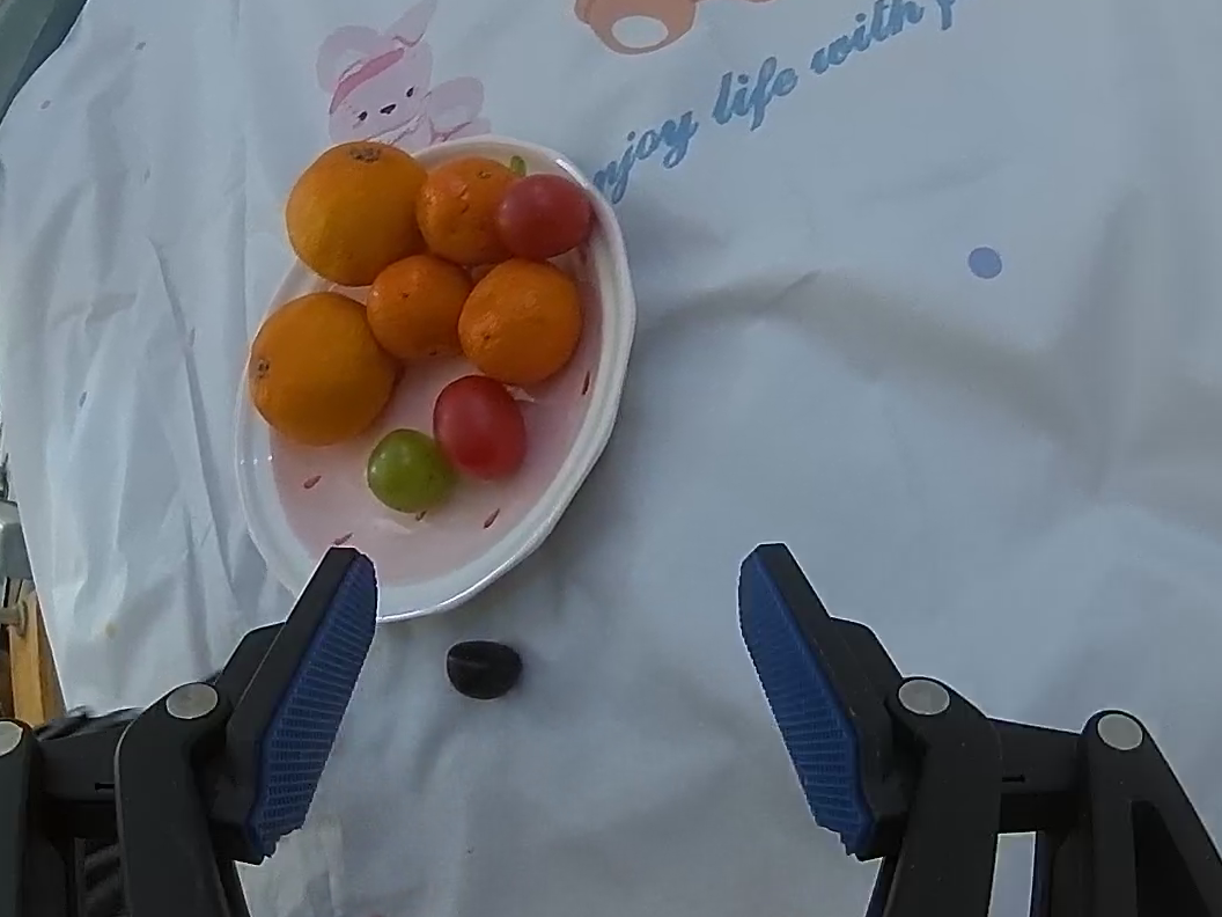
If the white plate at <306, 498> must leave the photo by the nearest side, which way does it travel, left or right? Left
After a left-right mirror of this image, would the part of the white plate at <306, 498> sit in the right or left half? Right
